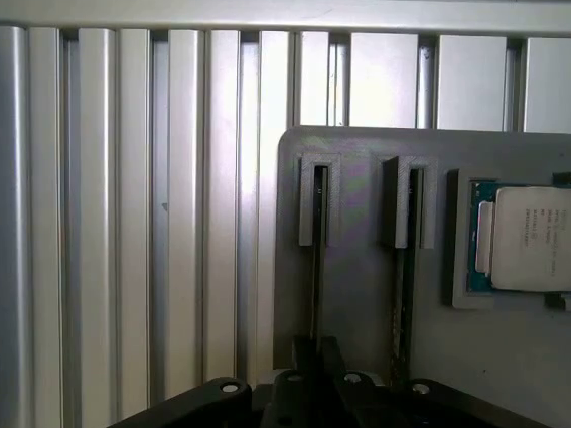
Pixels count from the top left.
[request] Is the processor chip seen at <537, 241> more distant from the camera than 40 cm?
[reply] No.
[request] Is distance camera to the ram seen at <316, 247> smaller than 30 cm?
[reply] Yes.
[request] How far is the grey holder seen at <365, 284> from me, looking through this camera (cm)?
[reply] 17.0 cm.
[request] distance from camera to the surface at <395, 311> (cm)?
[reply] 16.6 cm.
